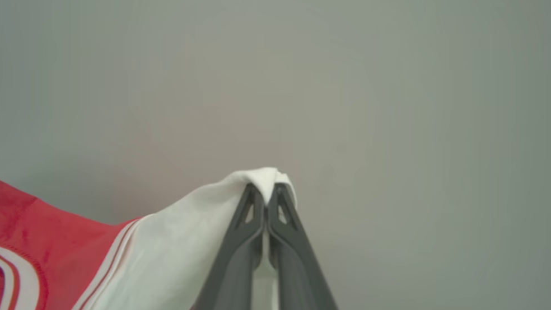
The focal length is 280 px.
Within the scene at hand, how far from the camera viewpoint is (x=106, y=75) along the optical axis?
1.109 feet

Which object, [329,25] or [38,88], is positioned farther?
[38,88]

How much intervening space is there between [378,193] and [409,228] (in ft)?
0.171

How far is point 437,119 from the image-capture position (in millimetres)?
262

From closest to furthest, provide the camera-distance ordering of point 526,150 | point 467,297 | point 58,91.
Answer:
point 526,150 → point 467,297 → point 58,91

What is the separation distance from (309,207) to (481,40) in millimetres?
221

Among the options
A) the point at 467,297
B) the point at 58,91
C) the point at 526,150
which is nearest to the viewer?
the point at 526,150

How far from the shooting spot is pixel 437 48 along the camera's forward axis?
24.4cm

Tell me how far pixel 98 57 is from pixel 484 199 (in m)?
0.459

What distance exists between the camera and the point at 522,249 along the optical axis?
28.4cm

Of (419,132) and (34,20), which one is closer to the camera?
(419,132)

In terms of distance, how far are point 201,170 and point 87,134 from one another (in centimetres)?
19.9

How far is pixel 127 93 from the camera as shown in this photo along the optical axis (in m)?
0.338

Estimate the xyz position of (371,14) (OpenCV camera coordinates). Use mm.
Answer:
(83, -122, 247)

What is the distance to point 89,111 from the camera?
37.1 centimetres

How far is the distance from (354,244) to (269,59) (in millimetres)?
229

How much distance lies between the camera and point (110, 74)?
33.6cm

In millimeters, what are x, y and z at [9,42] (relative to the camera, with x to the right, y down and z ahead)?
(-401, -171, 379)

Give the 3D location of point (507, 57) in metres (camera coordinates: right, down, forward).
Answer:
(0.189, -0.080, 0.233)

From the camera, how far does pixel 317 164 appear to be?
303 millimetres

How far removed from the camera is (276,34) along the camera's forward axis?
272mm

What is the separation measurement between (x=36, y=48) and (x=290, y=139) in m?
0.386

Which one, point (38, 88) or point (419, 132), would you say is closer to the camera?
point (419, 132)
